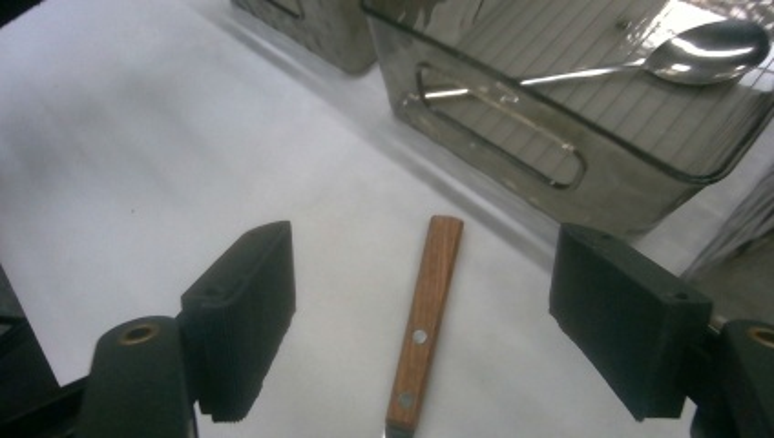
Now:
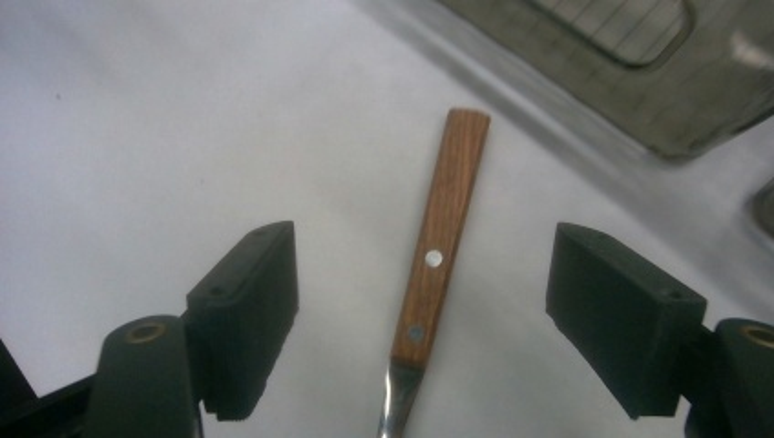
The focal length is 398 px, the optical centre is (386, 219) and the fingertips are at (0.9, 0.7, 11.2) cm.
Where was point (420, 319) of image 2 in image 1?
[409, 387]
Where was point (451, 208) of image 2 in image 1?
[433, 295]
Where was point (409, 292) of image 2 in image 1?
[400, 365]
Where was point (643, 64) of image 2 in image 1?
[569, 185]
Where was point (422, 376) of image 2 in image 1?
[412, 436]
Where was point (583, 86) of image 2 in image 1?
[534, 196]
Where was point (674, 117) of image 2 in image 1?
[604, 220]
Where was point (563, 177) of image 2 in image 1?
[525, 267]
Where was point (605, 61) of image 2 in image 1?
[543, 182]
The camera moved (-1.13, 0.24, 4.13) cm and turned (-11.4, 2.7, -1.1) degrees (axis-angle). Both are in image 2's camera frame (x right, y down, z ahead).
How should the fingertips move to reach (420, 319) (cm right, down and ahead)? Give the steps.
In image 1: (409, 387)
Lens distortion: small
Corrected for the turn = (409, 387) rotated by (11.4, -2.7, 1.1) degrees = (387, 300)
Shift in x = 387 - 420 = -33 px
Pixels from centre = 387 - 386 = 1 px
Depth = (focal length × move right - pixels from centre × move ahead) / shift = (398 × (-1.13) - 1 × 4.13) / (-33) = (-449.74 - 4.13) / (-33) = -453.87 / (-33) = 13.8 cm
Right of the camera = (x - centre x) × depth / focal length = (420 - 386) × 13.8 / 398 = 1.2 cm
Down from the camera = (y - centre y) × depth / focal length = (319 - 219) × 13.8 / 398 = 3.5 cm
Offset = (right, down, depth) - fingertips = (1.2, 3.5, 13.8) - (0.9, 0.7, 11.2) = (0.3, 2.8, 2.6) cm
If I closed now, would that point be between the fingertips? no
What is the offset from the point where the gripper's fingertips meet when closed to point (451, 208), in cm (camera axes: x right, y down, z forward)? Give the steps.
In image 1: (433, 295)
Lens distortion: small
Corrected for the turn = (433, 295) rotated by (11.4, -2.7, 1.1) degrees = (413, 215)
Shift in x = 413 - 451 = -38 px
Pixels from centre = 413 - 386 = 27 px
Depth = (focal length × move right - pixels from centre × move ahead) / shift = (398 × (-1.13) - 27 × 4.13) / (-38) = (-449.74 - 111.51) / (-38) = -561.25 / (-38) = 14.8 cm
Right of the camera = (x - centre x) × depth / focal length = (451 - 386) × 14.8 / 398 = 2.4 cm
Down from the camera = (y - centre y) × depth / focal length = (208 - 219) × 14.8 / 398 = -0.4 cm
Offset = (right, down, depth) - fingertips = (2.4, -0.4, 14.8) - (0.9, 0.7, 11.2) = (1.5, -1.1, 3.6) cm
If I closed now, would that point be between the fingertips? no
